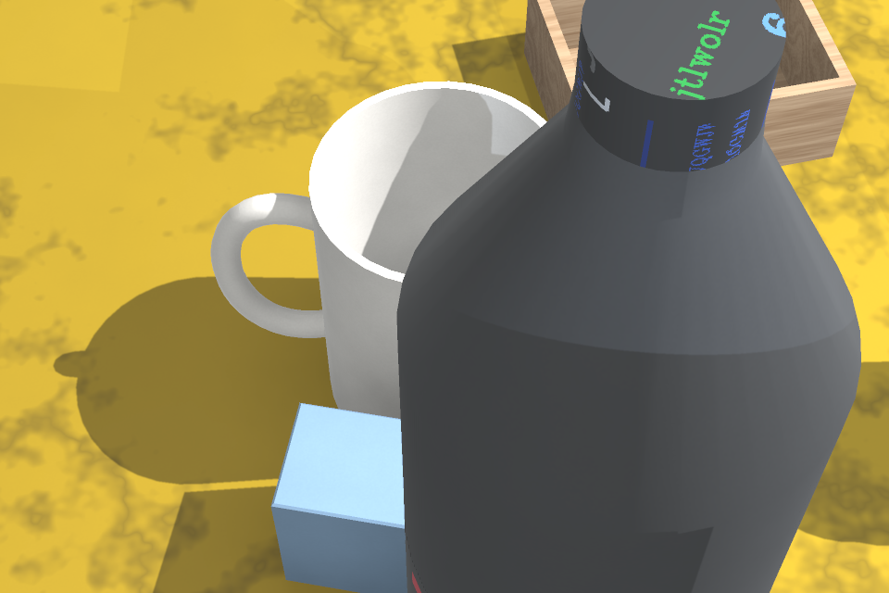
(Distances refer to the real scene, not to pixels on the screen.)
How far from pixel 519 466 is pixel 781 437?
0.149 ft

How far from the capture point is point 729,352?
24.5 cm

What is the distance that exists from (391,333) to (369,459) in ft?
0.132

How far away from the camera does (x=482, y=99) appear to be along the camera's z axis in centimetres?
48.3

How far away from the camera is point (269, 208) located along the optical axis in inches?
18.61

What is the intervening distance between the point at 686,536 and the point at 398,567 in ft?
0.749

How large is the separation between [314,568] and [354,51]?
0.248m

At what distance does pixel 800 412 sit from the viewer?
0.850 ft

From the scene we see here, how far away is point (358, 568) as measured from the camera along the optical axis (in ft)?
1.587

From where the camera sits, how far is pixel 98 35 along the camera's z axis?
64.8cm

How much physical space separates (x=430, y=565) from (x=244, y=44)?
1.231ft

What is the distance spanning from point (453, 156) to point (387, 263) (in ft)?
0.197

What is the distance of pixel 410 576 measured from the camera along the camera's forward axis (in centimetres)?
35.2

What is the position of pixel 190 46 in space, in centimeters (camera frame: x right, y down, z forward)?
(-11.0, -10.8, 64.5)

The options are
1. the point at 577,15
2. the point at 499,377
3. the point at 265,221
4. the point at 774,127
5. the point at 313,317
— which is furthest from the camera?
the point at 577,15

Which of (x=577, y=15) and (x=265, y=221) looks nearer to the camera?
(x=265, y=221)

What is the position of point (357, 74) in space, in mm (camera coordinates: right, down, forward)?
(-37, -95, 636)

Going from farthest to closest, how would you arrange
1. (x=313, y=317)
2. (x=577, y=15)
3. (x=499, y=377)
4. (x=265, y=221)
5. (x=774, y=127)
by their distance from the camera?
1. (x=577, y=15)
2. (x=774, y=127)
3. (x=313, y=317)
4. (x=265, y=221)
5. (x=499, y=377)

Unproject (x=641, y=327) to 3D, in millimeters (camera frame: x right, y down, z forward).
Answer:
(32, 5, 240)

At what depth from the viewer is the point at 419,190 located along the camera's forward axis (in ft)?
1.717

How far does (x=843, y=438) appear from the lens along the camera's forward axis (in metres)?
0.535

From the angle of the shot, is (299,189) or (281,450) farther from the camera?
(299,189)
